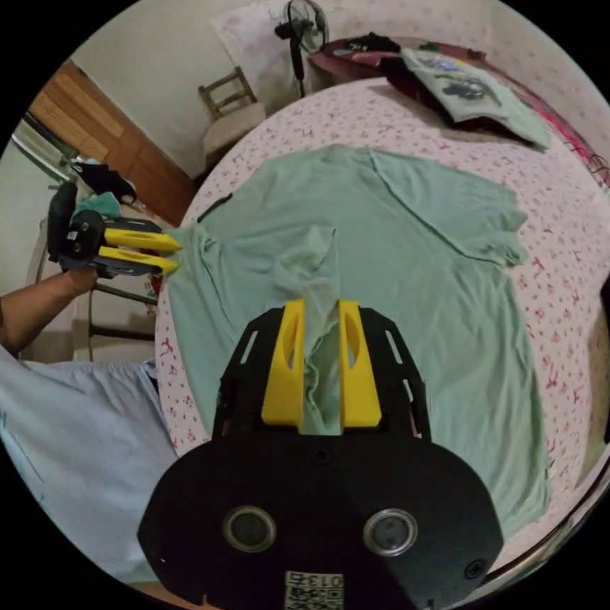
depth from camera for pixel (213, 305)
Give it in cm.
26.6

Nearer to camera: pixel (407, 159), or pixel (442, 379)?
pixel (442, 379)

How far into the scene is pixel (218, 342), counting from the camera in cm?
25.4

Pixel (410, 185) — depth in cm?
22.5

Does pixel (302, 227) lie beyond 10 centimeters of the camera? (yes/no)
yes

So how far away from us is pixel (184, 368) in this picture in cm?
26.8

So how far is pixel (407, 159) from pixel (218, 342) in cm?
39.9

